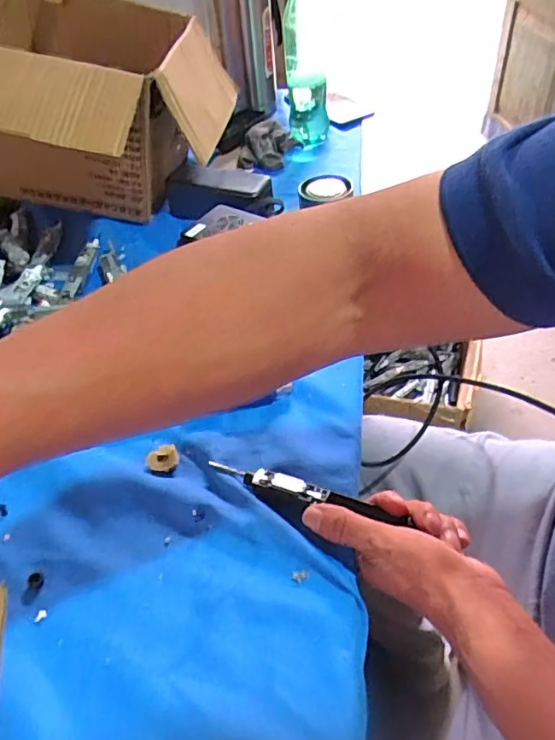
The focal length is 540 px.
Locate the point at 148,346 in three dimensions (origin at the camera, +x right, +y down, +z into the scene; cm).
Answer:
(-5.5, -1.0, 23.6)

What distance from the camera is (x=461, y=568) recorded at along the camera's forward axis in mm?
330

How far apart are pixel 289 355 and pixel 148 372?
0.227 ft

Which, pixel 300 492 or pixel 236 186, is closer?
pixel 300 492

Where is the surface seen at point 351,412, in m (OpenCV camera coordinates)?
(0.062, 0.035, 0.451)

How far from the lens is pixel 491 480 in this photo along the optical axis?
0.503 metres

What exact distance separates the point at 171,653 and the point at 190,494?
4.27 inches

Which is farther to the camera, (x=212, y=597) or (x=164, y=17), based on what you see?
(x=164, y=17)

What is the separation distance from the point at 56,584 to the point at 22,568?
30mm

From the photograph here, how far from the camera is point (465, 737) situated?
16.09 inches

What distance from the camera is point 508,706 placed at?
0.282 meters

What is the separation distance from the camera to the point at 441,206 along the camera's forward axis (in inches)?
9.60

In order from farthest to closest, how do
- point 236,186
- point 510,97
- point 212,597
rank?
point 510,97
point 236,186
point 212,597

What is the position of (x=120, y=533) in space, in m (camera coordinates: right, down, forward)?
(-0.112, 0.116, 0.395)

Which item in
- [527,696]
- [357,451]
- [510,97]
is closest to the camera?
[527,696]

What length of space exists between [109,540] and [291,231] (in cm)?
26.3

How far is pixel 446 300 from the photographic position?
0.831 feet

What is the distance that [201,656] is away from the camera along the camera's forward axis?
0.338m

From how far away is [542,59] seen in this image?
1.637 meters

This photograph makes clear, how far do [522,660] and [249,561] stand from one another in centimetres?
17.3

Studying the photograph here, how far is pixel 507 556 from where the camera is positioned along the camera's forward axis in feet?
1.548

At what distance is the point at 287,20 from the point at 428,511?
646 mm

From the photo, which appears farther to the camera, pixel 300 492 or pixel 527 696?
pixel 300 492
